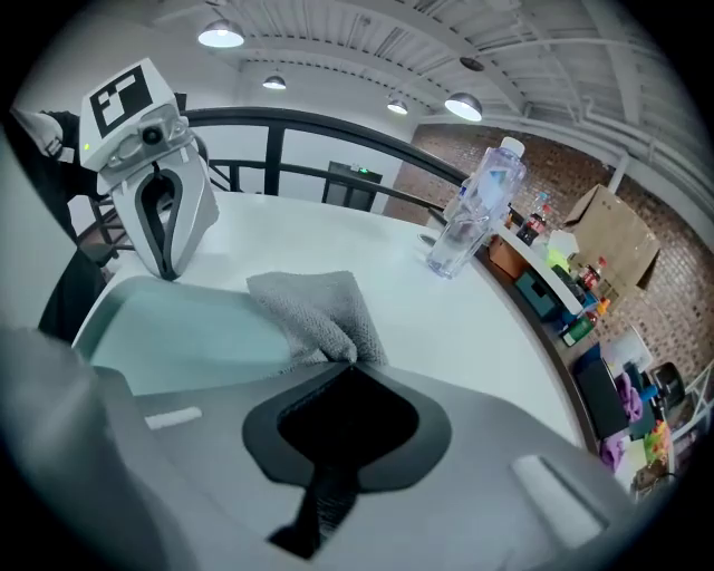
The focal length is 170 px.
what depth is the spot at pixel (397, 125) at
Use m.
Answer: Approximately 3.489 meters
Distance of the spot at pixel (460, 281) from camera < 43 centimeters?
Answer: Yes
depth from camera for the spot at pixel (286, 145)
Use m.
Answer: Approximately 3.156 meters
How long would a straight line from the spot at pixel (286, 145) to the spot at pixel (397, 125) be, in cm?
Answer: Approximately 293.6 centimeters
